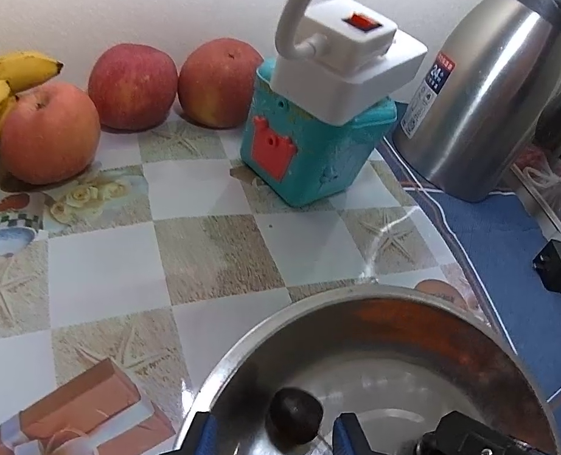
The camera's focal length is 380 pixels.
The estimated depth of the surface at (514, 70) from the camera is 10.4 inches.
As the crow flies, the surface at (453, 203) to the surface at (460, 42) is 6.3 inches.
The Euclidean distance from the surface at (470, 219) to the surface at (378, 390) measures 8.6 inches.
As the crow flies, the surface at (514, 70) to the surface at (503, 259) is 7.0 inches.
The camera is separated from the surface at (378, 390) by 7.2 inches.
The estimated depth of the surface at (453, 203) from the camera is 13.4 inches.
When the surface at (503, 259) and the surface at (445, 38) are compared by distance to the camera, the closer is the surface at (503, 259).
